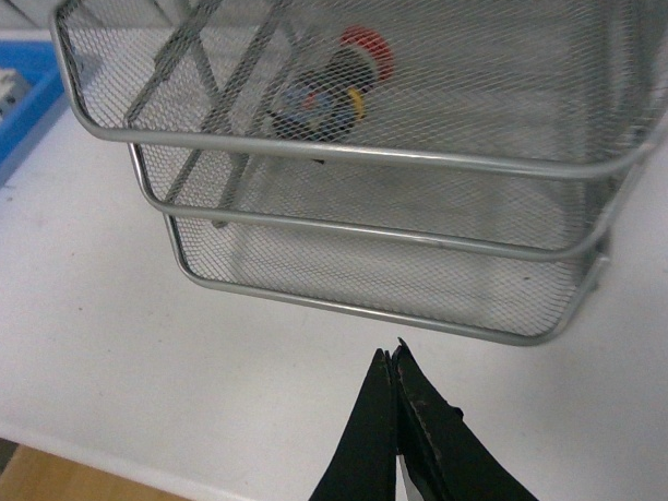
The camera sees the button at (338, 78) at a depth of 21.9 centimetres.
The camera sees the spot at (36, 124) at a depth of 49.6 centimetres.
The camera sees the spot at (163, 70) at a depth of 23.5 centimetres.
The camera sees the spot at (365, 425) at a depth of 7.4 centimetres.
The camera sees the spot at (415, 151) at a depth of 17.0 centimetres.
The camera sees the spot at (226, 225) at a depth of 35.6 centimetres.
